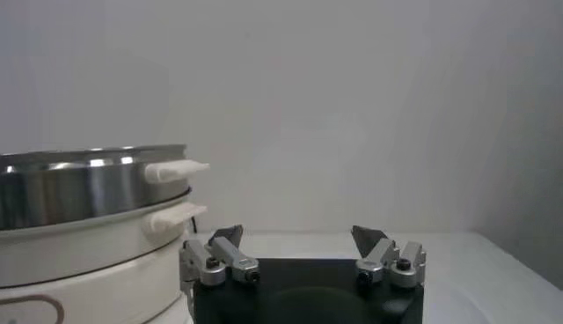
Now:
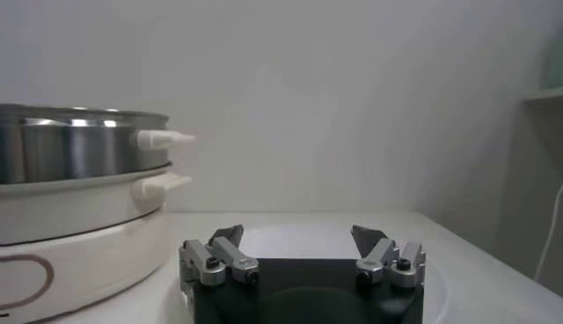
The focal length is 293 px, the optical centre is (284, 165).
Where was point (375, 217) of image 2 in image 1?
[421, 238]
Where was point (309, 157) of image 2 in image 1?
[344, 172]
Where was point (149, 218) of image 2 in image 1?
[162, 252]
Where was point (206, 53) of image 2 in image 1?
[233, 71]
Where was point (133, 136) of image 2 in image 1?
[141, 171]
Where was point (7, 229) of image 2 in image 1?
[22, 270]
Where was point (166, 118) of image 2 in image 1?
[183, 146]
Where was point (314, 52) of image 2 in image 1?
[344, 60]
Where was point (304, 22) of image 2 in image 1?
[332, 29]
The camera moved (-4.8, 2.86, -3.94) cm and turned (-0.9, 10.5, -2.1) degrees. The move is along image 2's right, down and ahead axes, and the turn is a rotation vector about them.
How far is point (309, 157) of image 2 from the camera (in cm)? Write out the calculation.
In image 1: (344, 172)
Lens distortion: small
With the camera's turn undone = (344, 172) rotated by (0.9, -10.5, 2.1) degrees = (289, 168)
Shift in x = 289 − 309 = -20 px
Pixels from centre = 289 − 284 = 5 px
Depth = (focal length × move right − pixels from centre × move ahead) ÷ shift = (293 × (-4.8) − 5 × (-3.94)) ÷ (-20) = (-1406.4 − (-19.7)) ÷ (-20) = -1386.7 ÷ (-20) = 69.3 cm
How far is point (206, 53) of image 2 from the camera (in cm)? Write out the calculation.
In image 1: (233, 71)
Lens distortion: small
With the camera's turn undone = (233, 71) rotated by (0.9, -10.5, 2.1) degrees = (179, 58)
Shift in x = 179 − 206 = -27 px
Pixels from centre = 179 − 284 = -105 px
Depth = (focal length × move right − pixels from centre × move ahead) ÷ shift = (293 × (-4.8) − (-105) × (-3.94)) ÷ (-27) = (-1406.4 − 413.7) ÷ (-27) = -1820.1 ÷ (-27) = 67.4 cm
